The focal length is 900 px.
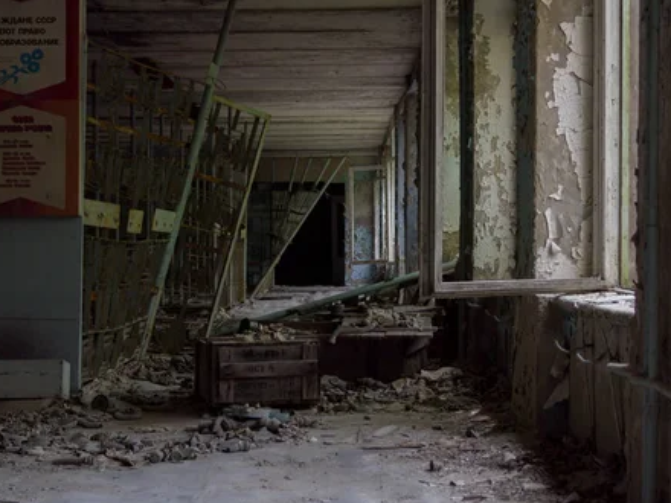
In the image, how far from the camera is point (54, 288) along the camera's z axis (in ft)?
19.2

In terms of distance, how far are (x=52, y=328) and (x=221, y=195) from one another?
3.23m

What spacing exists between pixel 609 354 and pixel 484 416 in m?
1.69

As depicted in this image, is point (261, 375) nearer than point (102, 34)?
Yes

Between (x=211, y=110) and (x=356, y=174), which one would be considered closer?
(x=211, y=110)

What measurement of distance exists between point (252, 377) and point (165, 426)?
0.58 meters

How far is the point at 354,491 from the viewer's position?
363 centimetres

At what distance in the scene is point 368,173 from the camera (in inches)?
749

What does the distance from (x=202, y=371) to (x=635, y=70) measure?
3.04 m

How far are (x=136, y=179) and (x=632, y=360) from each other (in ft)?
15.9

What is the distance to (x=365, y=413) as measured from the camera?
5423mm

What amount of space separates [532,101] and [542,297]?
101cm

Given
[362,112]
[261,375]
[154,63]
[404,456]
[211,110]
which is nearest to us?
[404,456]

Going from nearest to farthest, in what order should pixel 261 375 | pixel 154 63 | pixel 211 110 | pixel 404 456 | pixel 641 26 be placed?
1. pixel 641 26
2. pixel 404 456
3. pixel 261 375
4. pixel 211 110
5. pixel 154 63

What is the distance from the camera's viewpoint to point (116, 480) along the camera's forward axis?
385cm

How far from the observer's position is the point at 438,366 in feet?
22.1

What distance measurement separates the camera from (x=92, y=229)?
6.39 metres

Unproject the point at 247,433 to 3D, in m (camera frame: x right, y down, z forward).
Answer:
(-0.46, 0.95, 4.71)

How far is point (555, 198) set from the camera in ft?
14.7

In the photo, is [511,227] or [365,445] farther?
[511,227]

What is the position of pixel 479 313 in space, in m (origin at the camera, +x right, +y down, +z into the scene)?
(1.01, 0.43, 6.28)

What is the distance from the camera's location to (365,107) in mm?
13746

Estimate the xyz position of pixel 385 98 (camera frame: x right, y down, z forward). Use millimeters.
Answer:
(713, -2204, 12964)
